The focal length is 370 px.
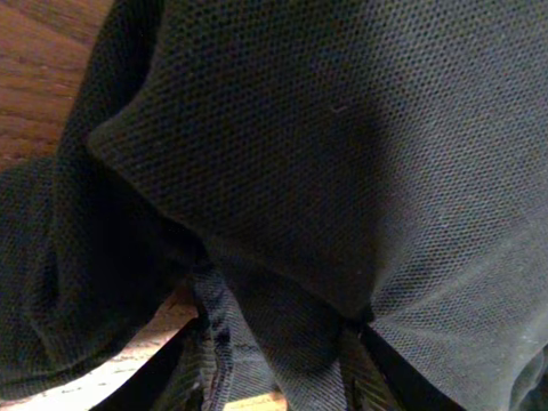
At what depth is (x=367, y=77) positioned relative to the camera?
0.065 m

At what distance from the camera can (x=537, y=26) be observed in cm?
7.0

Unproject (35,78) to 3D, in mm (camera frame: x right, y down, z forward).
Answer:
(-47, -25, 73)

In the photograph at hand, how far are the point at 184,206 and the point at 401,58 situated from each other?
0.150ft

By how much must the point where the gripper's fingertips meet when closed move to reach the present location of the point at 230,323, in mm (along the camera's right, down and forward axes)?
(-12, -3, 2)

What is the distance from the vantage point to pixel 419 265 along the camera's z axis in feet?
0.289

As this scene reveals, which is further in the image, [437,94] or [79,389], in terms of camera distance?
[79,389]

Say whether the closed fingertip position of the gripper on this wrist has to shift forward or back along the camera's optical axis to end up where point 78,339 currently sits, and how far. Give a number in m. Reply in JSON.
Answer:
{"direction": "back", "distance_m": 0.020}

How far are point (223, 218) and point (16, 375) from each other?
58 millimetres

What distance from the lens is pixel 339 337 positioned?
9.4 centimetres

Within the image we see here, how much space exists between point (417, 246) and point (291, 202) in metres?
0.035

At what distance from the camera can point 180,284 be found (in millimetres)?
96

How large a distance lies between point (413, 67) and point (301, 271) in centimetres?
4.5

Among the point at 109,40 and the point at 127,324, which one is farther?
the point at 127,324

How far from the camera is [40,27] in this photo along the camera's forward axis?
72 mm

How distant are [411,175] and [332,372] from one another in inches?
2.17

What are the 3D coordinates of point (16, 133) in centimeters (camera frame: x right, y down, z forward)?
(-5.1, -1.4, 7.3)

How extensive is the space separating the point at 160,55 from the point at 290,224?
0.037 meters

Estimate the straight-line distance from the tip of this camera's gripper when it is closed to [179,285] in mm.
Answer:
28

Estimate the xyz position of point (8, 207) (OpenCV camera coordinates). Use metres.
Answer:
(-0.052, 0.000, 0.073)

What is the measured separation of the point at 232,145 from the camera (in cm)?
6.3

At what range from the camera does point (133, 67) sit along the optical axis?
63mm

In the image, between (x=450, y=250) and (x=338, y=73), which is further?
(x=450, y=250)

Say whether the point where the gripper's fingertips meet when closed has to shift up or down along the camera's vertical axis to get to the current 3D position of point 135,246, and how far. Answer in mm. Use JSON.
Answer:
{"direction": "up", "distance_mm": 26}

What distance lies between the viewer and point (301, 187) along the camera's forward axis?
0.230 ft
